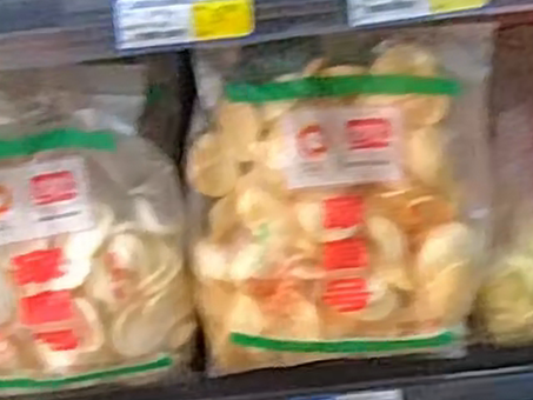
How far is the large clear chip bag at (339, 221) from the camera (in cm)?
56.2
